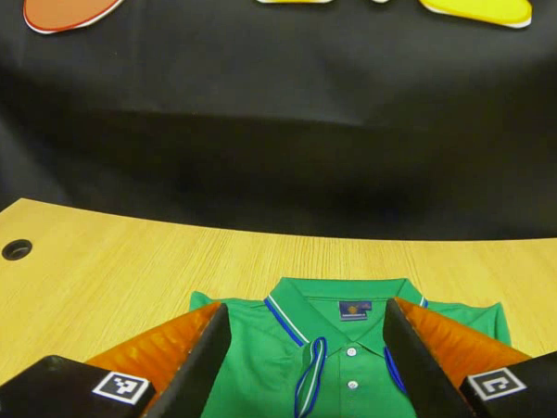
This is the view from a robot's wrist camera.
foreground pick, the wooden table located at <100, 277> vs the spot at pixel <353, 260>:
The wooden table located at <100, 277>
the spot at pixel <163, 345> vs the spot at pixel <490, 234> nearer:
The spot at pixel <163, 345>
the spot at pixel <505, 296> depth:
314 millimetres
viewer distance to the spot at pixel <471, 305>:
295 millimetres
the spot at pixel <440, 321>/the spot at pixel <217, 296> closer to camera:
The spot at pixel <440, 321>
